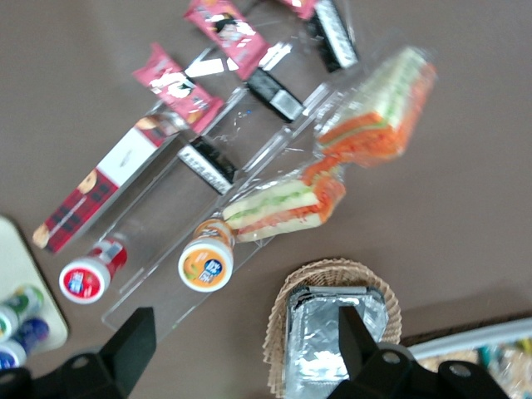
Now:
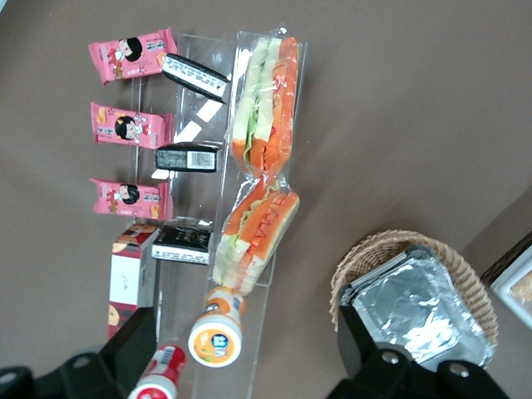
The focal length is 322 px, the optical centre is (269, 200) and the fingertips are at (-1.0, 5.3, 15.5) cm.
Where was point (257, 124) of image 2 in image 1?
[394, 113]
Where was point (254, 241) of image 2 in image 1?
[320, 203]
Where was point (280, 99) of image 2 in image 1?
[412, 106]
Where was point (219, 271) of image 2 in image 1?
[243, 207]
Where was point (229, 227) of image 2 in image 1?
[306, 178]
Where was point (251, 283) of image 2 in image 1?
[266, 235]
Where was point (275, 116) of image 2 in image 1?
[405, 117]
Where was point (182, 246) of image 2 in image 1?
[212, 164]
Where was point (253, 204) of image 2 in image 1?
[322, 173]
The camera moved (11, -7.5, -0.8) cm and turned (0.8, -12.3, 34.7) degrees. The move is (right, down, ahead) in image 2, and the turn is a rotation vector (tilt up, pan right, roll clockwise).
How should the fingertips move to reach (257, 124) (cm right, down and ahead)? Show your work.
Match in image 1: (394, 113)
Lens distortion: small
Corrected for the turn = (394, 113) rotated by (-0.8, 12.3, -34.7) degrees = (396, 28)
Shift in x = 396 − 257 = 139 px
Pixels from centre = 396 − 269 = 127 px
Depth = (focal length × move right − pixels from centre × move ahead) / shift = (322 × 11 − 127 × (-0.8)) / 139 = (3542 − (-101.6)) / 139 = 3643.6 / 139 = 26.2 cm
Right of the camera = (x − centre x) × depth / focal length = (257 − 269) × 26.2 / 322 = -1.0 cm
Down from the camera = (y − centre y) × depth / focal length = (124 − 200) × 26.2 / 322 = -6.2 cm
From the fingertips = (right, down, depth) − fingertips = (-1.0, -6.2, 26.2) − (-1.0, 5.3, 15.5) = (0.0, -11.5, 10.7) cm
Between the fingers? no
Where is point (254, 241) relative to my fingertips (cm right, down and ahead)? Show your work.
Match in image 1: (320, 203)
Lens distortion: small
Corrected for the turn = (320, 203) rotated by (-0.8, 12.3, -34.7) degrees = (383, 155)
Shift in x = 383 − 254 = 129 px
Pixels from centre = 383 − 269 = 114 px
Depth = (focal length × move right − pixels from centre × move ahead) / shift = (322 × 11 − 114 × (-0.8)) / 129 = (3542 − (-91.2)) / 129 = 3633.2 / 129 = 28.2 cm
Right of the camera = (x − centre x) × depth / focal length = (254 − 269) × 28.2 / 322 = -1.3 cm
Down from the camera = (y − centre y) × depth / focal length = (241 − 200) × 28.2 / 322 = 3.6 cm
From the fingertips = (right, down, depth) − fingertips = (-1.3, 3.6, 28.2) − (-1.0, 5.3, 15.5) = (-0.3, -1.7, 12.7) cm
Between the fingers? no
